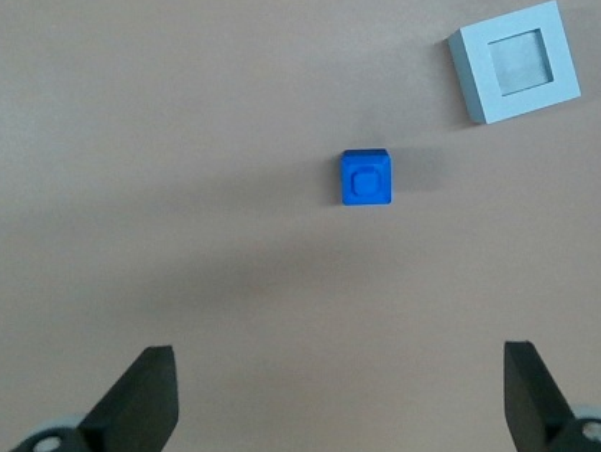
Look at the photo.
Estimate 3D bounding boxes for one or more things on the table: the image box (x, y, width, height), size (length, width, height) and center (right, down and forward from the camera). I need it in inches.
1. blue cube block: [341, 148, 50, 58]; [1.9, 1.7, 2.9]; [2.5, -2.0, 21.2] in

